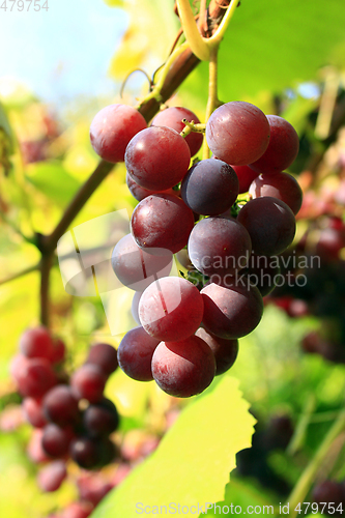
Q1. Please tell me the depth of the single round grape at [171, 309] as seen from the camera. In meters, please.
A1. Approx. 0.161 m

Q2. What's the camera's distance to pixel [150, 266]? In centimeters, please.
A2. Approx. 17.7 cm

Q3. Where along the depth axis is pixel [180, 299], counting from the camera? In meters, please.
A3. Approx. 0.162 m

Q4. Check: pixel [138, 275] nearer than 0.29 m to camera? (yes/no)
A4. Yes

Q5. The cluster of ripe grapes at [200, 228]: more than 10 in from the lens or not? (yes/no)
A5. No

